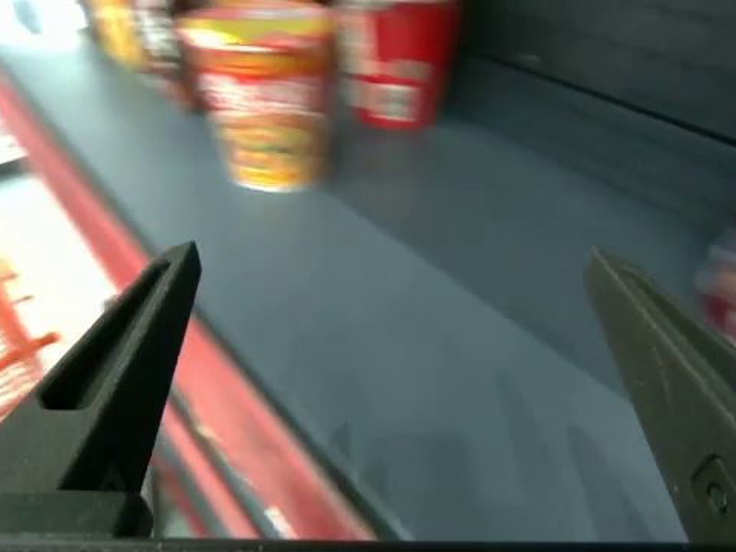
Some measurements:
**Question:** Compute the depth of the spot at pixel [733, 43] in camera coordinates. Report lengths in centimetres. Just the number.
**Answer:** 29.5

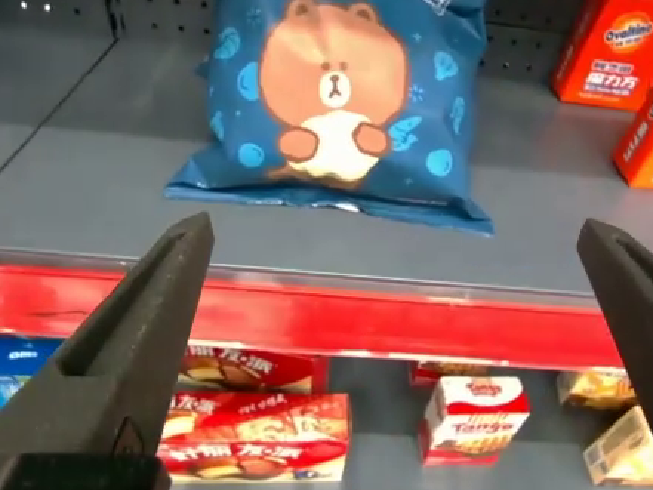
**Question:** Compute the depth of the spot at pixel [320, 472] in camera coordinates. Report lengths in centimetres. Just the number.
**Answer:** 58.8

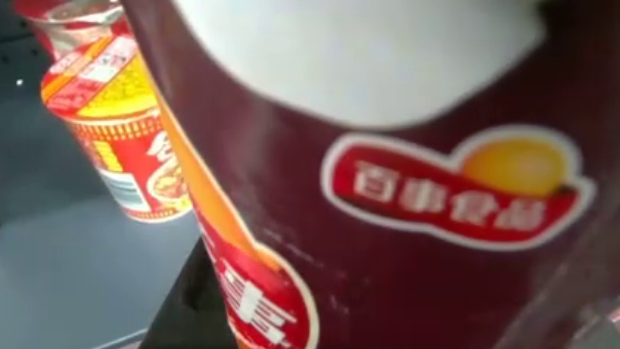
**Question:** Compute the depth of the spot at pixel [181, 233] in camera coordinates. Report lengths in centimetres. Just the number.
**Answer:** 34.6

